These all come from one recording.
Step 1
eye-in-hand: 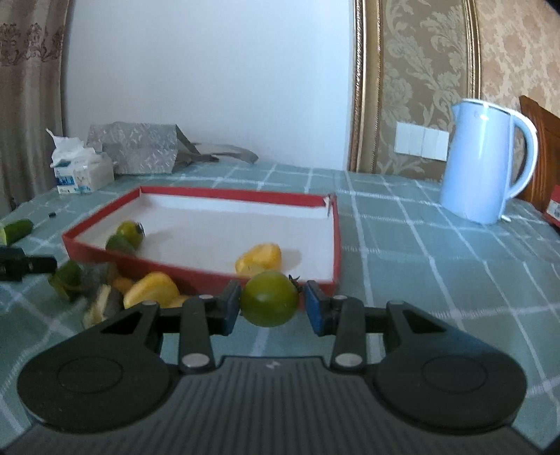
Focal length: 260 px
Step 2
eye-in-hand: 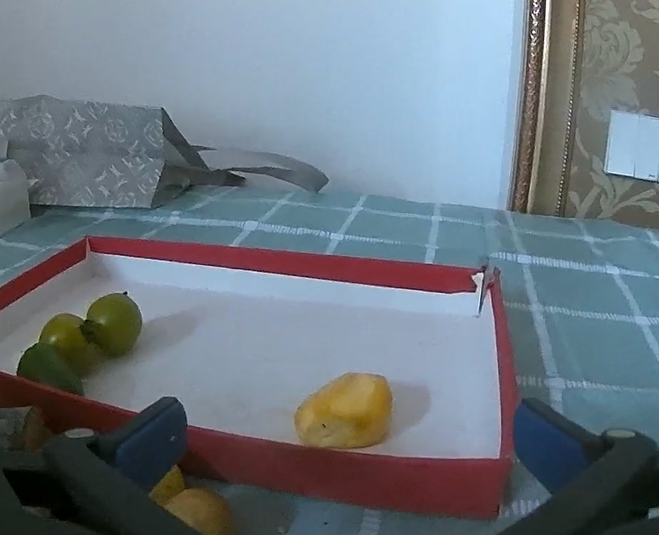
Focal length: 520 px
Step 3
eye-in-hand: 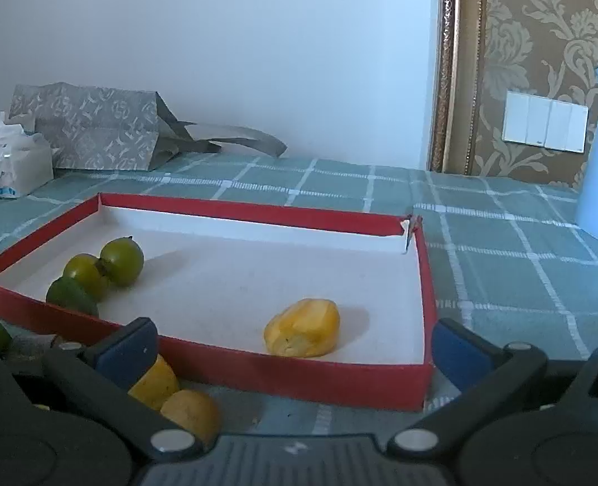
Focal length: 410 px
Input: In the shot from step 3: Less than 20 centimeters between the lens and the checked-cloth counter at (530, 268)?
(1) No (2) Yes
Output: 1
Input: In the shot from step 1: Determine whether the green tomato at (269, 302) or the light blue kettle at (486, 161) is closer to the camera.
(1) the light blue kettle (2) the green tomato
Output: 2
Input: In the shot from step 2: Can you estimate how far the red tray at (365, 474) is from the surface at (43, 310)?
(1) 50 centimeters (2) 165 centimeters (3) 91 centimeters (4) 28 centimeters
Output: 4
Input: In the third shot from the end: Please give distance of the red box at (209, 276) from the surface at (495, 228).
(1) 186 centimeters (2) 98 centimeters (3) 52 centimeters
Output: 3
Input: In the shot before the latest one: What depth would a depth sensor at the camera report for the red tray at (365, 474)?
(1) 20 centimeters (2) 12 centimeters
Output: 1
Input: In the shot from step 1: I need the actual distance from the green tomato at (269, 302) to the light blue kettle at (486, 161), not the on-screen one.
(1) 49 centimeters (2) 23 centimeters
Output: 1
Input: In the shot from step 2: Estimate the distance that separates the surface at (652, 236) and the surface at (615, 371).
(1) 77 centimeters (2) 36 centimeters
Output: 2
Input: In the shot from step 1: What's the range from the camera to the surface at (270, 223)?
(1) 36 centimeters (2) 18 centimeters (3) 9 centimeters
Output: 1
